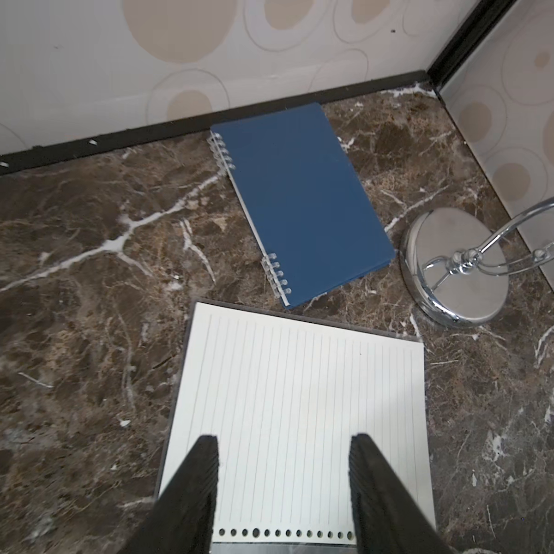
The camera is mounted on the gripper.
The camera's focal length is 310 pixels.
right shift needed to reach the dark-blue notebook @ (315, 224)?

Yes.

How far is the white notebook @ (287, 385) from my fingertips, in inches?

8.5in.

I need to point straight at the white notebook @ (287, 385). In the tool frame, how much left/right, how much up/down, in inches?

Right 0.2in; down 5.5in.

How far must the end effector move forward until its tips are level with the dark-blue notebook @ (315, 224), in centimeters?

27.9cm.

